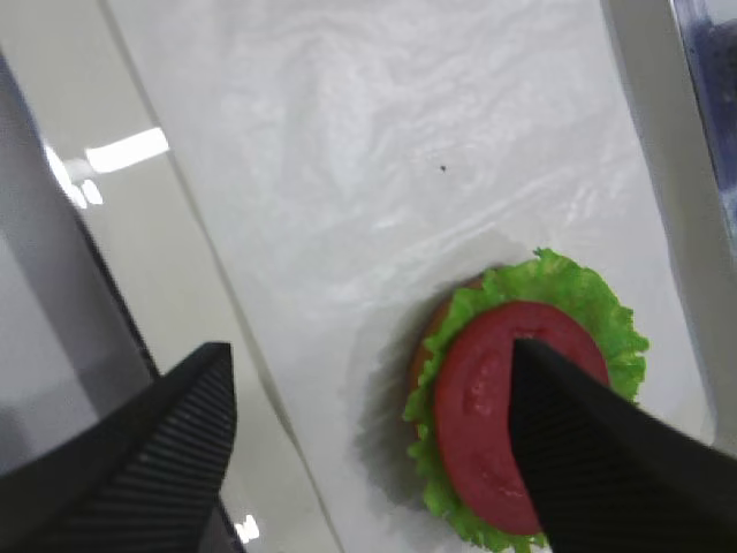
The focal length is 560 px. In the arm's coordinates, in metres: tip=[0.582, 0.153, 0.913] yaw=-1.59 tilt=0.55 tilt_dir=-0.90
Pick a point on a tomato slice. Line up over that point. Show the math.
Tomato slice: pixel (472, 385)
Where the gripper would land: (267, 321)
Gap right in the image ≈ 0.066 m
Gap up in the image ≈ -0.024 m
Image right, in the arm's axes = (cos(yaw), sin(yaw)) = (cos(-1.59), sin(-1.59)) = (-0.019, -1.000)
Image up, in the arm's axes = (-sin(yaw), cos(yaw)) = (1.000, -0.019)
Move = gap right * image right + gap up * image up = 0.066 * (-0.019, -1.000) + (-0.024) * (1.000, -0.019) = (-0.025, -0.066) m
Target = tip + move = (0.582, 0.153) + (-0.025, -0.066) = (0.557, 0.087) m
Distance to move = sqrt((-0.025)^2 + (-0.066)^2) = 0.071 m
Already lined up (within 0.02 m)? 0.071 >= 0.02, so no
